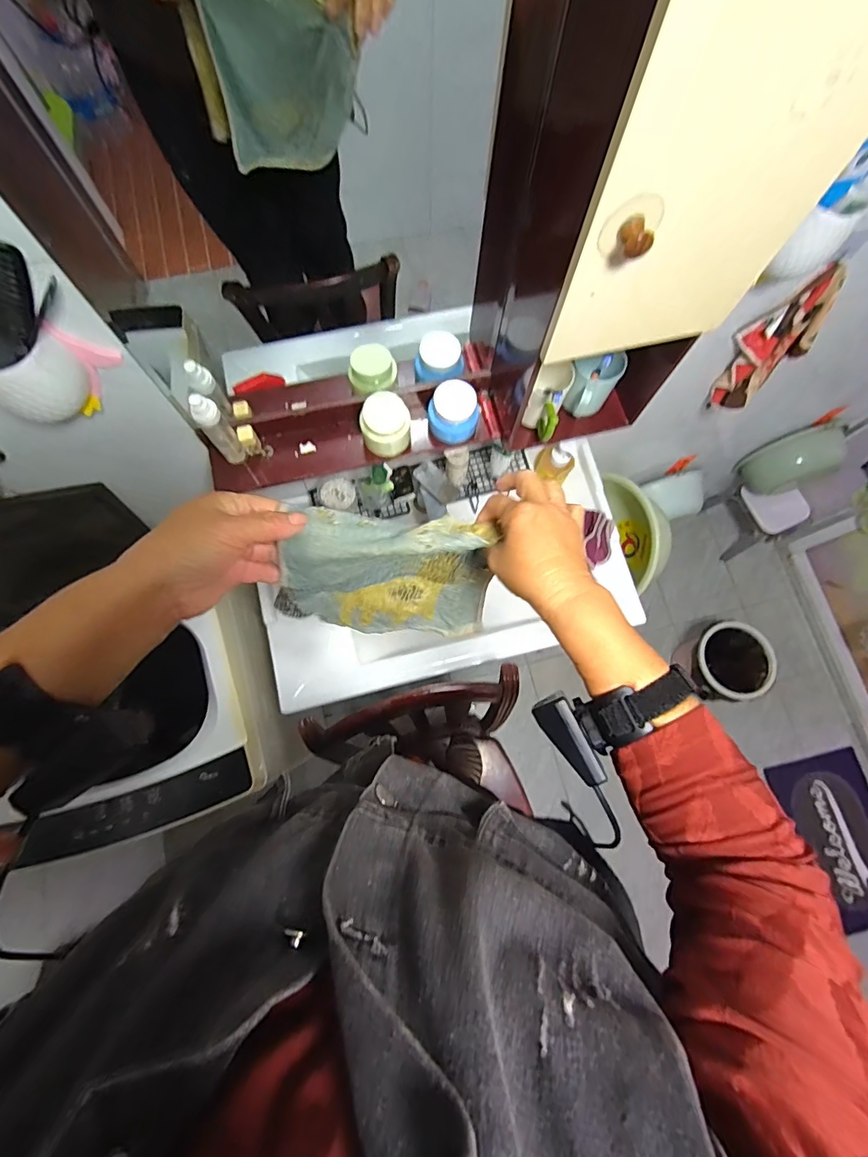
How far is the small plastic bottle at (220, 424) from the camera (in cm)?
73.5
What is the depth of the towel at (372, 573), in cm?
47.5
